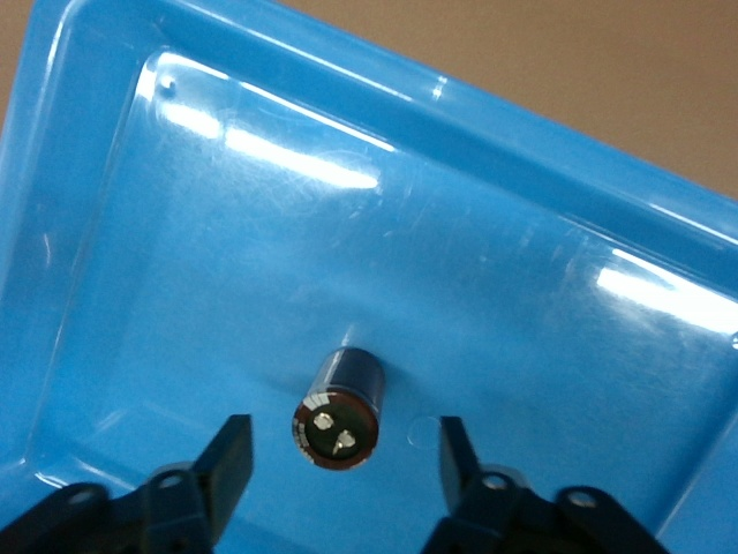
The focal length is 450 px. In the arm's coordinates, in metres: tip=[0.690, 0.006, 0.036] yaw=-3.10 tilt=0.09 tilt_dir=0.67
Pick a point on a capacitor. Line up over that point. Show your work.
Capacitor: at (338, 406)
Spot straight below the gripper: (344, 451)
Error right in the picture: about 0.001 m
Error up in the picture: about 0.022 m
Picture right, in the arm's axes = (cos(yaw), sin(yaw)) = (cos(-3.10), sin(-3.10)) = (-0.999, -0.042)
Picture up, in the arm's axes = (-sin(yaw), cos(yaw)) = (0.042, -0.999)
Move = error right * picture right + error up * picture up = 0.001 * (-0.999, -0.042) + 0.022 * (0.042, -0.999) = (0.000, -0.022) m
Goal = tip + move = (0.690, 0.006) + (0.000, -0.022) = (0.690, -0.016) m
Length of the move = sqrt(0.000^2 + (-0.022)^2) = 0.022 m
Lined up before moving (within 0.02 m)? 0.022 >= 0.02, so no
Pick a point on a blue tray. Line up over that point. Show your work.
Blue tray: at (519, 264)
Spot straight below the gripper: (344, 451)
Error right in the picture: about 0.071 m
Error up in the picture: about 0.064 m
Picture right, in the arm's axes = (cos(yaw), sin(yaw)) = (cos(-3.10), sin(-3.10)) = (-0.999, -0.042)
Picture up, in the arm's axes = (-sin(yaw), cos(yaw)) = (0.042, -0.999)
Move = error right * picture right + error up * picture up = 0.071 * (-0.999, -0.042) + 0.064 * (0.042, -0.999) = (-0.068, -0.067) m
Goal = tip + move = (0.690, 0.006) + (-0.068, -0.067) = (0.622, -0.061) m
Length of the move = sqrt((-0.068)^2 + (-0.067)^2) = 0.095 m
Lined up before moving (within 0.02 m)? 0.095 >= 0.02, so no
